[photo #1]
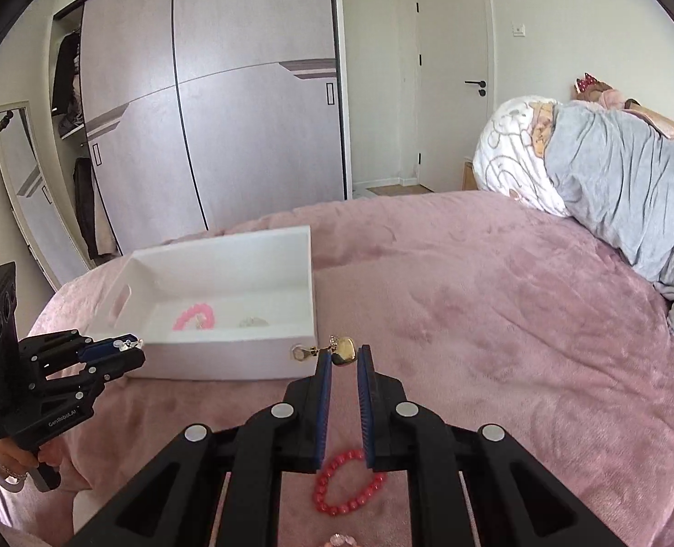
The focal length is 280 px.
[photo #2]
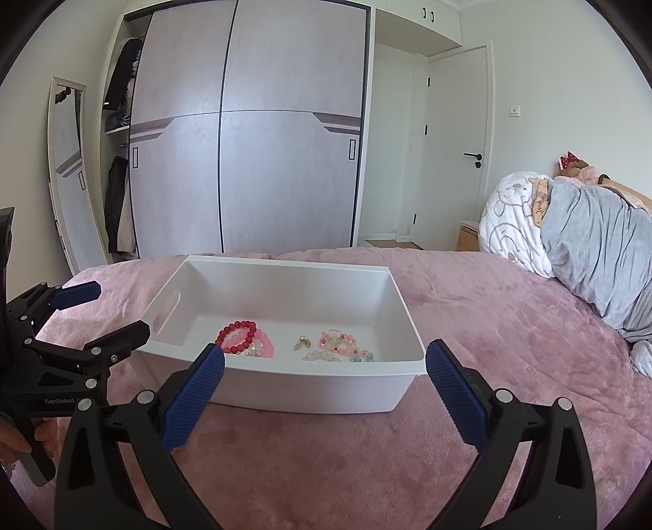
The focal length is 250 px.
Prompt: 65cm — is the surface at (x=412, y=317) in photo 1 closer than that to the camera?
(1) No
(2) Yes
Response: (2)

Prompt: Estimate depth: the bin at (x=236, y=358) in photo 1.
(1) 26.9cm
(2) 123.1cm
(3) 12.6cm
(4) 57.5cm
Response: (1)

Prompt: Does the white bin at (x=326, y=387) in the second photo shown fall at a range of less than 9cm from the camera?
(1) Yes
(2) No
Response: (2)

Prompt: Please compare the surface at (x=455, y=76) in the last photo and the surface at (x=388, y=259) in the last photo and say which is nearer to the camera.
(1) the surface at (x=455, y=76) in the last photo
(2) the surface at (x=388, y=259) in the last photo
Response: (2)

